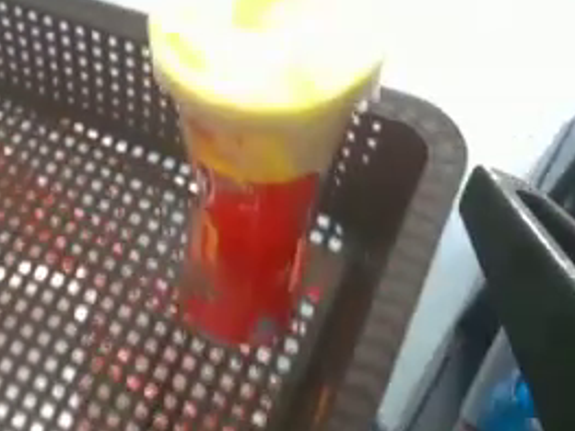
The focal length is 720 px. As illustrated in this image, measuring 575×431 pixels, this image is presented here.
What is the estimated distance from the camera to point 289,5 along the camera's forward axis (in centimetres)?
19.9

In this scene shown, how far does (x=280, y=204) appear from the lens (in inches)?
9.18

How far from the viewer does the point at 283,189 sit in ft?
0.735

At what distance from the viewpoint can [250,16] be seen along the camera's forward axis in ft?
0.645

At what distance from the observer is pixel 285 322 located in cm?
36.7

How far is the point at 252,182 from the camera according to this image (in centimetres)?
21.6
